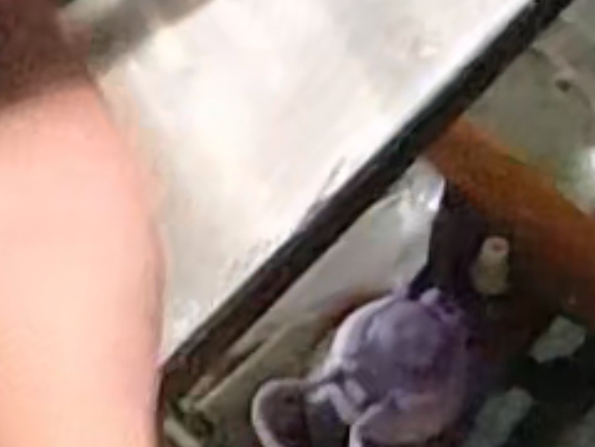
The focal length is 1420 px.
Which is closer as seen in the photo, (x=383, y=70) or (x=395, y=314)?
(x=383, y=70)

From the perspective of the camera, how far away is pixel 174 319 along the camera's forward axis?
0.320m

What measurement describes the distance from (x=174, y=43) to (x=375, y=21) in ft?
0.167

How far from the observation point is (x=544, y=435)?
852mm

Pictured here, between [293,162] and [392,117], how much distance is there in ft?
0.090

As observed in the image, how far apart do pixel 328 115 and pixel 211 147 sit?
0.097 feet

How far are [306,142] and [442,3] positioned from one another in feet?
0.182

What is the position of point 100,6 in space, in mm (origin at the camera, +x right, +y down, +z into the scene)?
(-50, -55, 365)

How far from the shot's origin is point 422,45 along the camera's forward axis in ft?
1.170

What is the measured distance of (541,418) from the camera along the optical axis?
84.2 cm

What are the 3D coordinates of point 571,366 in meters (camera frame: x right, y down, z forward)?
(0.166, 0.087, 0.851)

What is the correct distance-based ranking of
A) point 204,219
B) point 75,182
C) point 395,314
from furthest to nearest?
1. point 395,314
2. point 204,219
3. point 75,182

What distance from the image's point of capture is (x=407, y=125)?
1.137ft

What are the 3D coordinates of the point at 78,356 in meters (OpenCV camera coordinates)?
(-0.039, 0.024, 0.257)

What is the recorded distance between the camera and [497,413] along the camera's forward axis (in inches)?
32.95

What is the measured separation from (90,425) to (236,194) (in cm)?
9.7

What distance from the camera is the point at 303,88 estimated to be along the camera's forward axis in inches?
13.80

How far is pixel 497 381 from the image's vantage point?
851 millimetres

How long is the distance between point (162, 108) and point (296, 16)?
0.044 meters

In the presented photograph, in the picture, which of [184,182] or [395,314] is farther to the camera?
[395,314]

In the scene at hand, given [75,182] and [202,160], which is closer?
[75,182]

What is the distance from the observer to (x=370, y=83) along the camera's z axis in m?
0.351

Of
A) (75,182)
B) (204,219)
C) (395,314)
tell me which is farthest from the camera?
(395,314)
